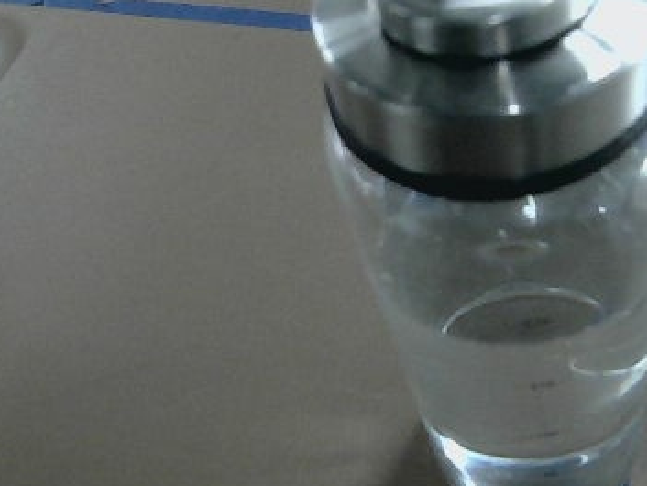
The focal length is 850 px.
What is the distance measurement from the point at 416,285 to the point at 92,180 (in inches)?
9.05

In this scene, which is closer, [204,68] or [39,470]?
[39,470]

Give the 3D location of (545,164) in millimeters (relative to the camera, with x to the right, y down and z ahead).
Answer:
(30, -11, 113)

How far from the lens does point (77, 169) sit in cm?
34.8

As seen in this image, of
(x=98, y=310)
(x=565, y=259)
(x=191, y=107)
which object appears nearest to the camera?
(x=565, y=259)

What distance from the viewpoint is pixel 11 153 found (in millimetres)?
361

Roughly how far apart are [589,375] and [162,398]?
0.161 metres

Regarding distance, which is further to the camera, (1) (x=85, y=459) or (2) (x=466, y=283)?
(1) (x=85, y=459)

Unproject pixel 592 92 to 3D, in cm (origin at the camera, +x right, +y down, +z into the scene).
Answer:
(3.4, -1.9, 10.7)

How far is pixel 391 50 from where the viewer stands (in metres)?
0.113

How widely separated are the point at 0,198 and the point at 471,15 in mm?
285

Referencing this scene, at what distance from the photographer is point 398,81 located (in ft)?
0.365

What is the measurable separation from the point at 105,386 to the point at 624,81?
0.225 m

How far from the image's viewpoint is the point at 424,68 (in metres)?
0.110

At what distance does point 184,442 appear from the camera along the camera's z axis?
0.272 m

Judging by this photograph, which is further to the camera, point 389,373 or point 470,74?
point 389,373

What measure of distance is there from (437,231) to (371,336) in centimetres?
15.4

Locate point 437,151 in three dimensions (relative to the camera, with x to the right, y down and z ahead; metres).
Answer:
(0.015, -0.012, 0.114)

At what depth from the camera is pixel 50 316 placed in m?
0.311

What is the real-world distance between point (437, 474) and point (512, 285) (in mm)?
129

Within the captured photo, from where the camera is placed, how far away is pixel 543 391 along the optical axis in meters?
0.164

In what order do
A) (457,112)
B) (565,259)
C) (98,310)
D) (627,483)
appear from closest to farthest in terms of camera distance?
(457,112) < (565,259) < (627,483) < (98,310)

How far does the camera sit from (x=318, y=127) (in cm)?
33.3
